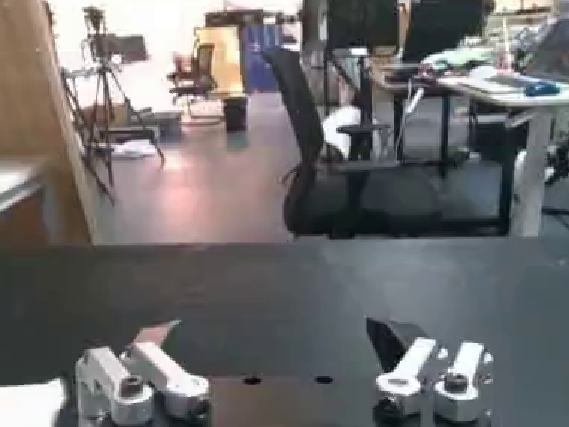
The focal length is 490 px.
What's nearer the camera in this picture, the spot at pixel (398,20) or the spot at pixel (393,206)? The spot at pixel (393,206).
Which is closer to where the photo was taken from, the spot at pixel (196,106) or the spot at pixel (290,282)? The spot at pixel (290,282).
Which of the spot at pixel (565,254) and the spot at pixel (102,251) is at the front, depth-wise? The spot at pixel (565,254).
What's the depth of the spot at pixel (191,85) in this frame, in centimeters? 581 cm.
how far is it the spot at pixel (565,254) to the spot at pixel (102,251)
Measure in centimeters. 57 cm.
